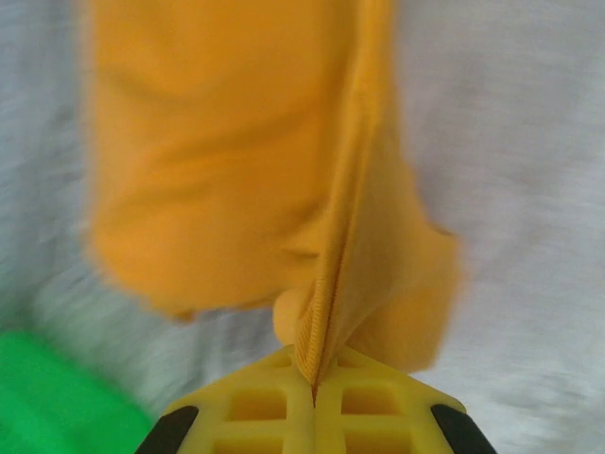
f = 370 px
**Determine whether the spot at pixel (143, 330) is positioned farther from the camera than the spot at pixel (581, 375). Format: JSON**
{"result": true}

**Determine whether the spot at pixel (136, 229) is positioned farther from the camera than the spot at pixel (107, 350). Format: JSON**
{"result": false}

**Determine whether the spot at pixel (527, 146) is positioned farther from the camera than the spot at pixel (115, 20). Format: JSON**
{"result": false}

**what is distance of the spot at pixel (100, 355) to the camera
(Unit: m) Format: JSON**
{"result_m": 0.422}

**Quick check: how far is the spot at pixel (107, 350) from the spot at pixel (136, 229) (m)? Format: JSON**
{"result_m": 0.173}

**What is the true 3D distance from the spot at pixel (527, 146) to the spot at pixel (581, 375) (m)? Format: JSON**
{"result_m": 0.120}

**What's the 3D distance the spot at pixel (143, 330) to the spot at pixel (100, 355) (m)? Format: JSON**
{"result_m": 0.096}

